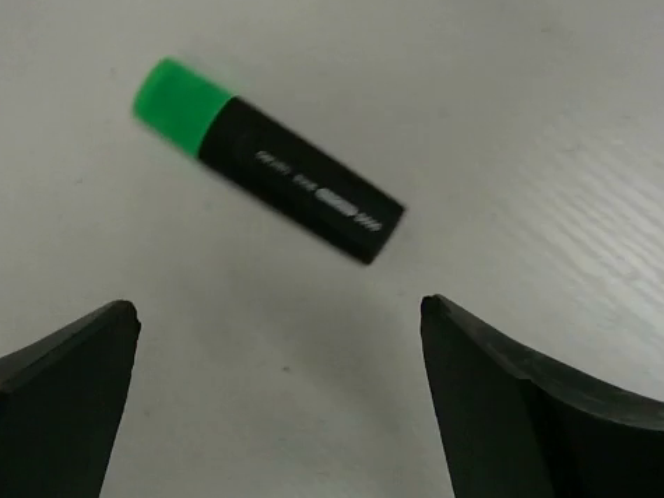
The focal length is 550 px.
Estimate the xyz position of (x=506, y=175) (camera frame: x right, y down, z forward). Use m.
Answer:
(0.057, -0.024, 0.186)

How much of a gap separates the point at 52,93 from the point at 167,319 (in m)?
0.105

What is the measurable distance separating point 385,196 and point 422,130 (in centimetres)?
2.8

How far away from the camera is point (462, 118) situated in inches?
7.43

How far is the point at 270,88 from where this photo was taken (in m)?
0.200

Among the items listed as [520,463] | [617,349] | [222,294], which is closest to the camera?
[520,463]

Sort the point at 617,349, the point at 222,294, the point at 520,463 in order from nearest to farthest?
the point at 520,463 < the point at 617,349 < the point at 222,294

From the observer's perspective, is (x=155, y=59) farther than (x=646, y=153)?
Yes

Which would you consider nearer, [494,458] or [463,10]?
[494,458]

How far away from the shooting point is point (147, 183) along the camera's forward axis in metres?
0.206

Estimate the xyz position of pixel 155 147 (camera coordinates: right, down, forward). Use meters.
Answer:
(-0.067, -0.039, 0.207)

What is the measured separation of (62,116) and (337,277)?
0.129 meters

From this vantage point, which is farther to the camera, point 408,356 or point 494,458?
point 408,356

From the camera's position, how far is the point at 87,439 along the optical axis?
11.3 cm

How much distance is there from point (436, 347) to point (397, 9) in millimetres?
122

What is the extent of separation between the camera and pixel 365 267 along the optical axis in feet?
0.627

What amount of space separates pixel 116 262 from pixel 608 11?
0.193 metres

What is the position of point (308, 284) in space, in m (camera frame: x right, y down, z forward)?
(-0.009, 0.012, 0.194)

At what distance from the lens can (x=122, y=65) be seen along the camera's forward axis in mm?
211

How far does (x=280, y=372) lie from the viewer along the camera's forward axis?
0.636ft

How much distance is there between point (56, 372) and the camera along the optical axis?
3.87 inches

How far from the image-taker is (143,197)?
20.6 cm

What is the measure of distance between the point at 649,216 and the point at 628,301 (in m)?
0.028
